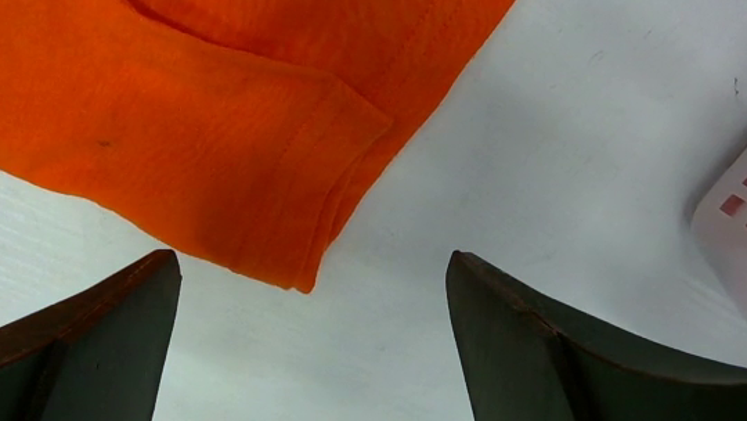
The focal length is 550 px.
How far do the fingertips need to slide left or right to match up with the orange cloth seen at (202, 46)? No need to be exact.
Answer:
About 3 centimeters to the left.
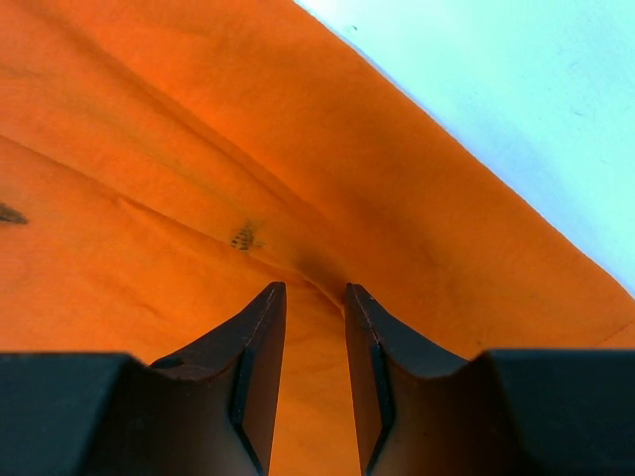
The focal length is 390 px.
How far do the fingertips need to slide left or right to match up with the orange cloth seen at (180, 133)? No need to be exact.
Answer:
About 5 centimeters to the left.
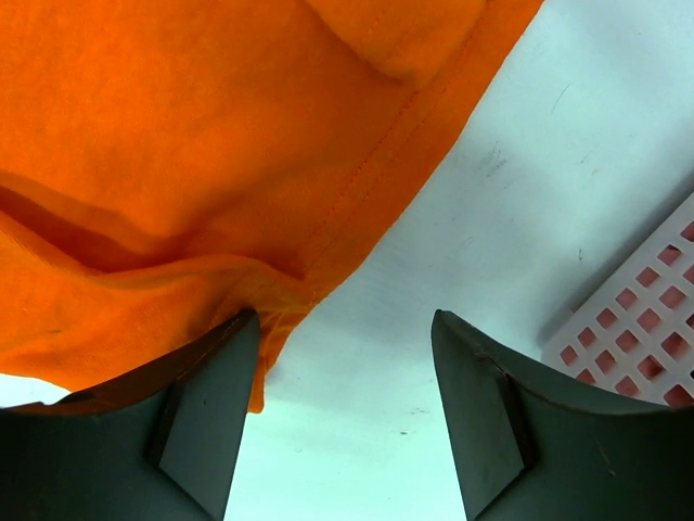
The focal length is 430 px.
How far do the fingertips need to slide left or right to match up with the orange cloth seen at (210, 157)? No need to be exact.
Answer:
About 4 centimeters to the left.
